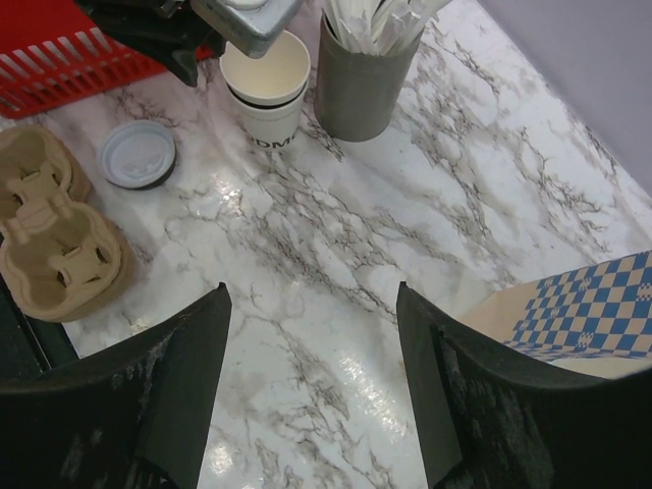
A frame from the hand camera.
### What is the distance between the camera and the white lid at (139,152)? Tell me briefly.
490mm.

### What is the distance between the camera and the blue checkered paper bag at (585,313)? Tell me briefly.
285mm.

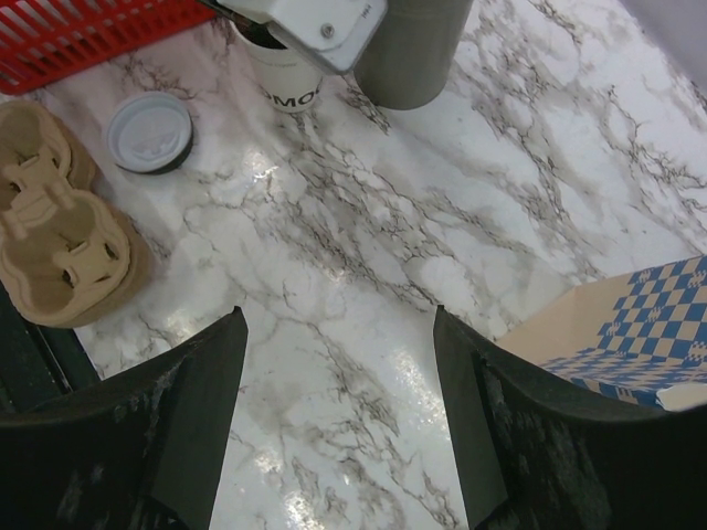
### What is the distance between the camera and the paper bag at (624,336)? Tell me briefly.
291mm.

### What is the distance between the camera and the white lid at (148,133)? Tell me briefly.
455mm.

